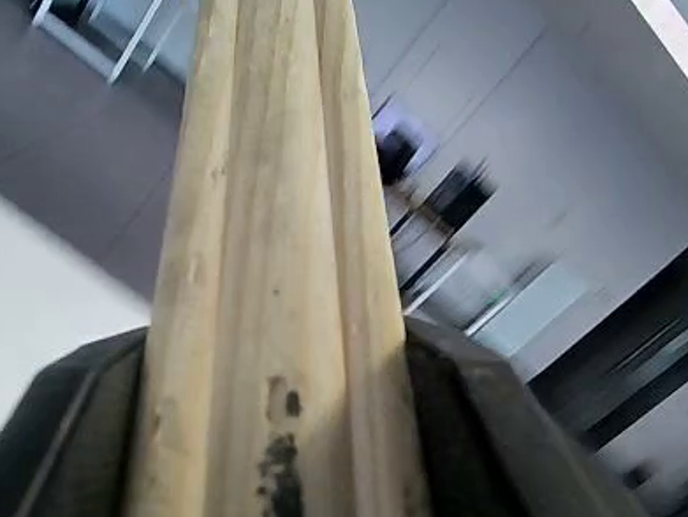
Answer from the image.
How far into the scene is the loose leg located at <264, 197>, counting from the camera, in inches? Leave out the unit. 3.7
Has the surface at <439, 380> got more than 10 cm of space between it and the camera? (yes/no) no
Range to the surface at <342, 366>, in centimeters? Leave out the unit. 7.6
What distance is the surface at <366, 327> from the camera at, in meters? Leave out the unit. 0.080
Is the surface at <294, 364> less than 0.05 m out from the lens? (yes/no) no
